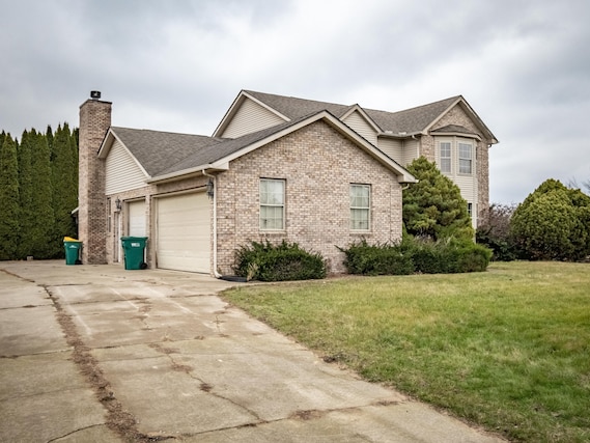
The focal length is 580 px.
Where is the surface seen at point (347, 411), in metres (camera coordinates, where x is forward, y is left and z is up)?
(5.27, -0.48, -1.72)

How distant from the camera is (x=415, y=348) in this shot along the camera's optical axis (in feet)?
24.9

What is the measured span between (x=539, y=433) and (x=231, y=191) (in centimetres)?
1237

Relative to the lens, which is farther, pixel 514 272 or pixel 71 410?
pixel 514 272

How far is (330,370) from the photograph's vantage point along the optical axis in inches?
266

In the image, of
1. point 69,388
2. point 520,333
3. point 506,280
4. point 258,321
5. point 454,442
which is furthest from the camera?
point 506,280

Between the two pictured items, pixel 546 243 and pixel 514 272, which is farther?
pixel 546 243

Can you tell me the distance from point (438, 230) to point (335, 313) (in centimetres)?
1344

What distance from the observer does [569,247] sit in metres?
24.9

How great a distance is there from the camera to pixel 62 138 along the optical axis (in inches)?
1177

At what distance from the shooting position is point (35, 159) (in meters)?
29.1

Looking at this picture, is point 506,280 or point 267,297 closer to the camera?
point 267,297

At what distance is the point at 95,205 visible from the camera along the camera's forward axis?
82.2 feet

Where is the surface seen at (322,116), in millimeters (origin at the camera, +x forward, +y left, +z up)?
(17839, -861, 3217)

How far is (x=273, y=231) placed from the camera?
17004 mm

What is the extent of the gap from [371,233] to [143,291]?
336 inches

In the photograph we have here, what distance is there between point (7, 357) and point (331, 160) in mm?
12634

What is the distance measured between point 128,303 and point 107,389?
554 centimetres

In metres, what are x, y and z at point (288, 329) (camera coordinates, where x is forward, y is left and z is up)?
(8.85, 0.09, -1.64)

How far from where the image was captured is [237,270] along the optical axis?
16104 mm

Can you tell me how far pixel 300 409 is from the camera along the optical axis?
208 inches

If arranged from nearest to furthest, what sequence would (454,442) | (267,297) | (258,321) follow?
(454,442), (258,321), (267,297)

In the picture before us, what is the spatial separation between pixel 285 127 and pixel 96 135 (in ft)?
36.4
